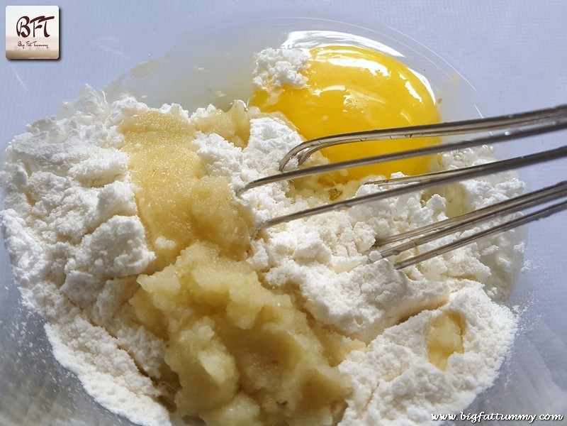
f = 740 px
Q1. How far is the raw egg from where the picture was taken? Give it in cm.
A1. Approximately 16.4 centimeters

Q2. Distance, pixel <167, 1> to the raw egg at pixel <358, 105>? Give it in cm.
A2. Approximately 6.4 centimeters

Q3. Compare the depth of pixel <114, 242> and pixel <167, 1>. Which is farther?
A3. Pixel <167, 1>

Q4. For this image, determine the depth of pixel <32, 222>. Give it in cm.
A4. Approximately 15.1 centimeters

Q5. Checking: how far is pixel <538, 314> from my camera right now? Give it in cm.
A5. Approximately 15.8 centimeters

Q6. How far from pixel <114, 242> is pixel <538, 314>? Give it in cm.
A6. Approximately 9.0 centimeters

